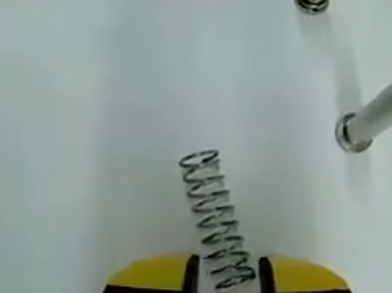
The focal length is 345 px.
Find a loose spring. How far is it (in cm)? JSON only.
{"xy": [215, 217], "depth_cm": 12.9}
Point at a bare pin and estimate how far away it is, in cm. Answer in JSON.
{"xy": [389, 105], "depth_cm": 9.8}
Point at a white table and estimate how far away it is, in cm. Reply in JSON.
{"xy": [64, 118], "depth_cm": 14.2}
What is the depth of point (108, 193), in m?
0.132
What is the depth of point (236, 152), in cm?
13.8
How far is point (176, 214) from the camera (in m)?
0.129
